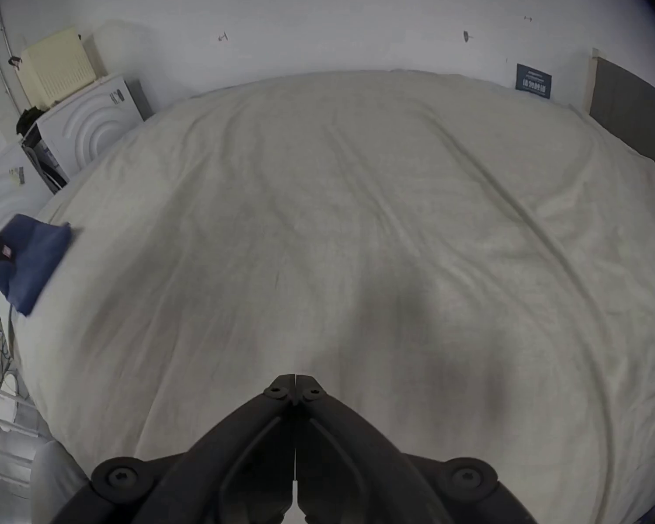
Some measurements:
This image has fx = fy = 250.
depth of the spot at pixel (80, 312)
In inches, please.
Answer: Maybe 7.3 inches.
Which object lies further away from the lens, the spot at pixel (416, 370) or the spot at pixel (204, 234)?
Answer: The spot at pixel (204, 234), I'd say.
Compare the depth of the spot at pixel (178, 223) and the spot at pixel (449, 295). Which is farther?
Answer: The spot at pixel (178, 223) is farther.
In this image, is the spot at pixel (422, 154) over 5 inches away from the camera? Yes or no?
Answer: yes
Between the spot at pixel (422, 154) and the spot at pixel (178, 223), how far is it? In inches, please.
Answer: About 12.0 inches, straight-line.
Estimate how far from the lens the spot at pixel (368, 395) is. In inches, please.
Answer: Estimated at 5.2 inches.
